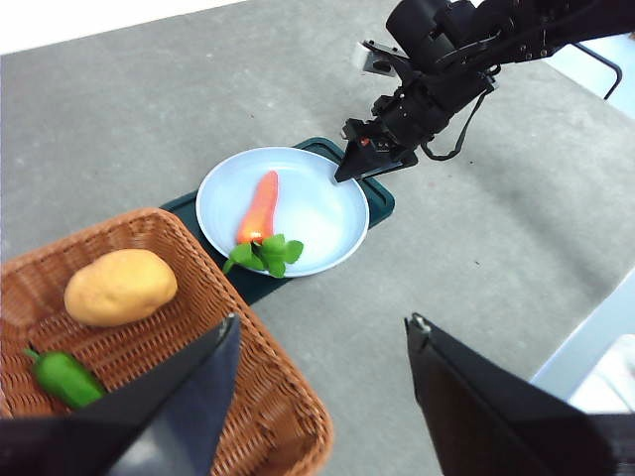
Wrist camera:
right or left: where does the green pepper have to go to get to the wicker basket seen at <279, 426>? Right.
Does the claw lie to the left of the carrot here? Write 1 for yes and 0 for no. 0
is the green pepper down or up from the carrot in the photo? one word answer Down.
Judging by the image, which way, down or up, should the carrot go to reach the wicker basket seen at <279, 426>? Down.
